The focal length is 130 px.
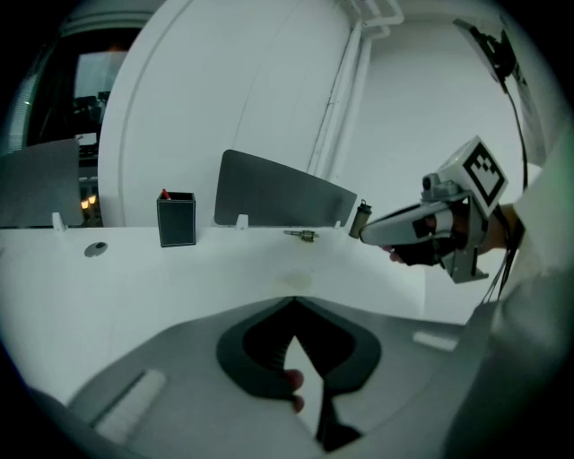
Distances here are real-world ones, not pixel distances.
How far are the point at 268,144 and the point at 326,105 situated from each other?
505mm

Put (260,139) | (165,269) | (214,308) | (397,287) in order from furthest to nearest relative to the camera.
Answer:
(260,139) > (397,287) > (165,269) > (214,308)

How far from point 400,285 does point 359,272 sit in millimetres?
180

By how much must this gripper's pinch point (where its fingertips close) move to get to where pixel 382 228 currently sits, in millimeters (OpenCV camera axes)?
(88, -55, 12)

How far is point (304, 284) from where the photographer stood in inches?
11.84

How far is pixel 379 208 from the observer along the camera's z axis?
760 mm

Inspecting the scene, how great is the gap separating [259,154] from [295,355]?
0.725 m

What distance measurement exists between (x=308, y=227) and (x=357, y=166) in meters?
0.579

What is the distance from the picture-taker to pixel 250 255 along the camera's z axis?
1.123ft

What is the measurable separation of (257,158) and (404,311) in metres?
0.617

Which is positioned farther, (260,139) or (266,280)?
(260,139)

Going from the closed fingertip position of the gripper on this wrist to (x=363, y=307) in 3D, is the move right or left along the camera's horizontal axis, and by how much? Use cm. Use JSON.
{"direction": "right", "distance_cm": 17.0}

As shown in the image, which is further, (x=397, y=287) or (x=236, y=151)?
(x=397, y=287)

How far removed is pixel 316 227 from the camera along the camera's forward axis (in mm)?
698

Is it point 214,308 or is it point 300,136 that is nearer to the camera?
point 214,308

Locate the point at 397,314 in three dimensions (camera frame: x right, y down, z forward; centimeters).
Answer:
(28.2, 22.0, 26.0)

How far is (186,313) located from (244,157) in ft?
1.282

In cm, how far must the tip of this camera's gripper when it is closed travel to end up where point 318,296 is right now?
20.0

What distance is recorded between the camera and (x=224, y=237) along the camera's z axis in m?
0.382

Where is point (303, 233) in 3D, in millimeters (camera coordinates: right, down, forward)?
(59, 16, 531)

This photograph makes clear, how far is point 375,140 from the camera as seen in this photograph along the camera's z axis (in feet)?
2.317

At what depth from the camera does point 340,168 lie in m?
0.886

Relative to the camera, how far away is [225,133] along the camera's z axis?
467 millimetres

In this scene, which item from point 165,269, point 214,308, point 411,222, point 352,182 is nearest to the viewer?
point 411,222

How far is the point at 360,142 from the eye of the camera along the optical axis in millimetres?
777

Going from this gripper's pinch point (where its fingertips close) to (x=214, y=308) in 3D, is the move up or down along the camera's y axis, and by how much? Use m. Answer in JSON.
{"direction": "down", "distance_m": 0.076}

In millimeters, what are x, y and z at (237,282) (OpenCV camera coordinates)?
(-103, 107, 251)
